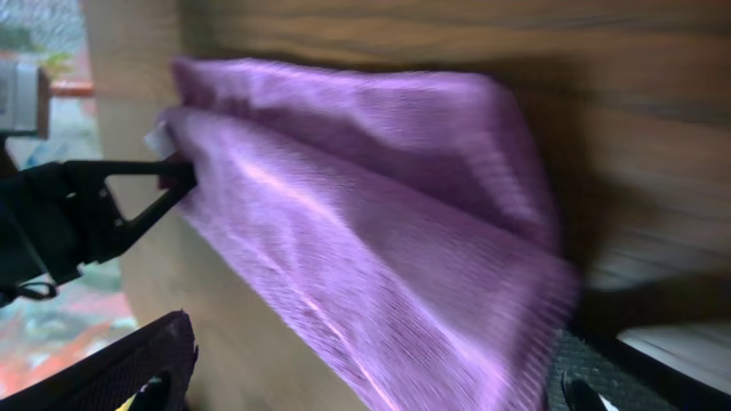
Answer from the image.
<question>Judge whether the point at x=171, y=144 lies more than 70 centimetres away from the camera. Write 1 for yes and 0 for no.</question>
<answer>0</answer>
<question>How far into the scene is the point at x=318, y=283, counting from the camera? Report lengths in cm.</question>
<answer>About 15.4 centimetres.</answer>
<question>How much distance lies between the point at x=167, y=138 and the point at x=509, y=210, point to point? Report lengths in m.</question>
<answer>Around 0.270 metres, point to point.</answer>
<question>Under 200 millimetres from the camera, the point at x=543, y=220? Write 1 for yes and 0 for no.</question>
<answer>1</answer>
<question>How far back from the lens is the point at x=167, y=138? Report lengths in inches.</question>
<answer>Approximately 11.1 inches.</answer>
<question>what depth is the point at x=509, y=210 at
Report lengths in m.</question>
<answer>That's 0.095 metres.</answer>
